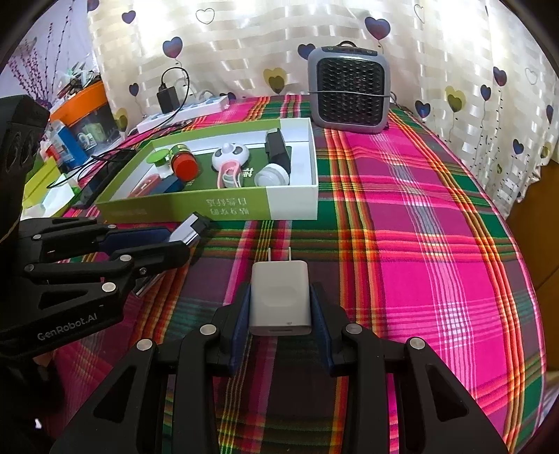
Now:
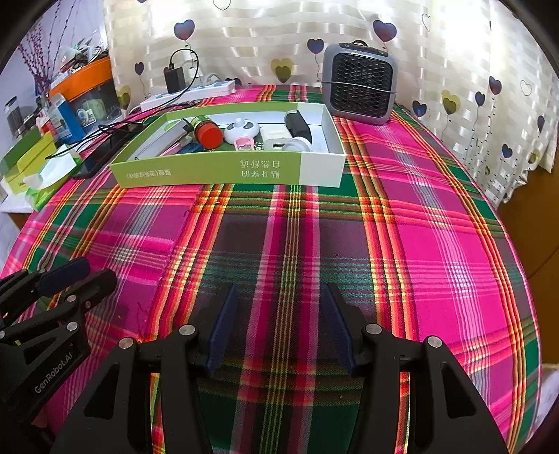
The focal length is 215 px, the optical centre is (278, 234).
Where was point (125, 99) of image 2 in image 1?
[122, 121]
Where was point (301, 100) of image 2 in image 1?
[291, 113]
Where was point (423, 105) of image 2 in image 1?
[427, 105]
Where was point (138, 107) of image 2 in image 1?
[135, 129]
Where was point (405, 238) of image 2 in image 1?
[389, 279]
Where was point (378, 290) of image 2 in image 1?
hidden
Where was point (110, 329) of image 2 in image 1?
[98, 361]
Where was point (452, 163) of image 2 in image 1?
[458, 171]
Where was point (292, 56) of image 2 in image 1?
[284, 64]
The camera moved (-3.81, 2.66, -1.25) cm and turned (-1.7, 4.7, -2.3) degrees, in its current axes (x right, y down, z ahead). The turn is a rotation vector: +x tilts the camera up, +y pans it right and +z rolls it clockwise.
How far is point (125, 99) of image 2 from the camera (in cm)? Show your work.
Same point in image 1: (122, 121)
Lens distortion: too large to triangulate
Estimated depth ≈ 40.1 cm
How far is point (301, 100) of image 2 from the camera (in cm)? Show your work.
Same point in image 1: (291, 113)
Lens distortion: too large to triangulate
Estimated depth ≈ 37.1 cm
